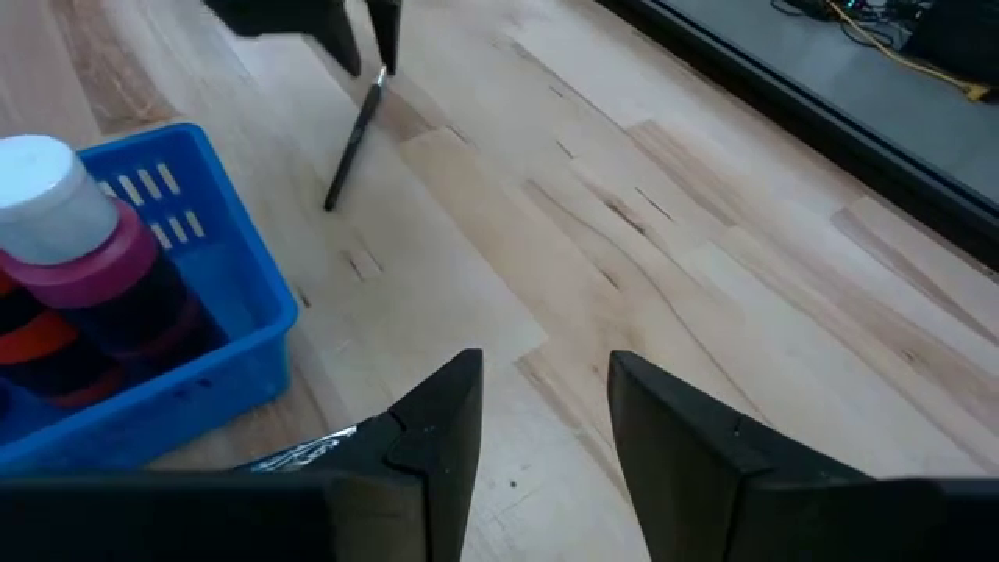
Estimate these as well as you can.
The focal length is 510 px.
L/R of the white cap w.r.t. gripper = Left.
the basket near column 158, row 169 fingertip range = 18.8 cm.
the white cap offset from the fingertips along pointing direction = 2.8 cm.
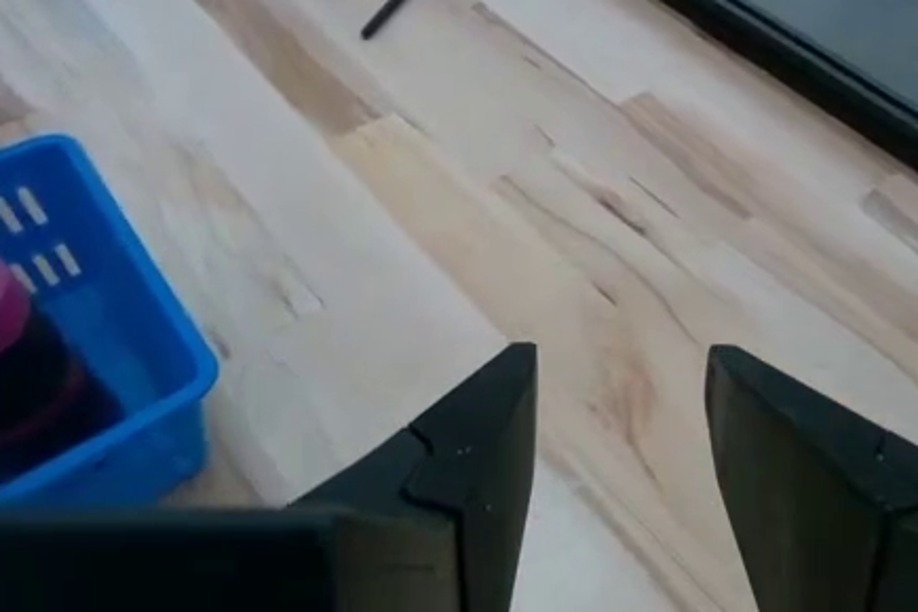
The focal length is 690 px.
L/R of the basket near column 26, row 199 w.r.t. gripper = Left.
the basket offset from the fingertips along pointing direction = 11.8 cm.
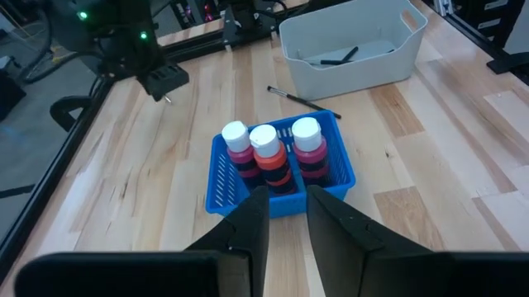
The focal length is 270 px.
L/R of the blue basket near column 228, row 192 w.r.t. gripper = Left.
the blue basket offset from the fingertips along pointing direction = 19.3 cm.
